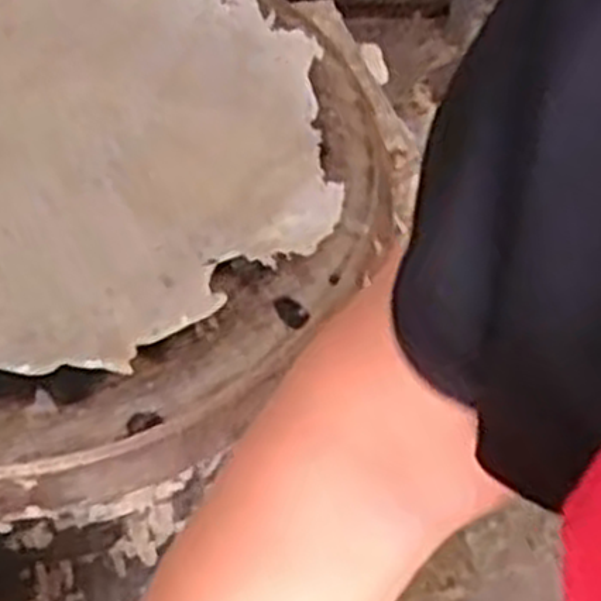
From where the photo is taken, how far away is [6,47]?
0.871m

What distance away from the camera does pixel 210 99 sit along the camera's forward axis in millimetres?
854

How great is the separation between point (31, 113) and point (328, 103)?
0.735 ft

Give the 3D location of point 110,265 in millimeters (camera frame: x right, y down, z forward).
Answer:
(-128, -23, 743)

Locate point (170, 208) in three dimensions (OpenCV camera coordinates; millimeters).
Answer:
(-93, -66, 784)

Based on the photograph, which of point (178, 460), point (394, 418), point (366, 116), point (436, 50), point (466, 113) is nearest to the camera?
point (466, 113)

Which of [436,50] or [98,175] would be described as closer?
[98,175]

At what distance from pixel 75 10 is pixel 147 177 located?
19.3 cm

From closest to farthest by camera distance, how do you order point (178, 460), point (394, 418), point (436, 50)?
point (394, 418) < point (178, 460) < point (436, 50)

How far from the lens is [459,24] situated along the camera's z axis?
1.825 meters

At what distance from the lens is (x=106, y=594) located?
2.842 ft

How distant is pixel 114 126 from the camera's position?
826 millimetres

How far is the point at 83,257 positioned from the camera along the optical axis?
0.748 metres

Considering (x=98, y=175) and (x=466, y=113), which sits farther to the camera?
(x=98, y=175)

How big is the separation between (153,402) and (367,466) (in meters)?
0.338

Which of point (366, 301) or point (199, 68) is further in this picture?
point (199, 68)

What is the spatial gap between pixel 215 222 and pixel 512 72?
19.81 inches

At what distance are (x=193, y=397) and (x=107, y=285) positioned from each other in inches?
3.77

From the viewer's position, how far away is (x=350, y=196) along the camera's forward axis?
0.815 meters

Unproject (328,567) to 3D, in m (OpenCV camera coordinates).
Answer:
(0.009, 0.095, 0.396)

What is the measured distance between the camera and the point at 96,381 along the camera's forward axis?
0.699 meters

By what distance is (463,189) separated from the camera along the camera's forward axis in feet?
1.012

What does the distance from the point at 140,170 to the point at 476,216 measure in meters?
0.533
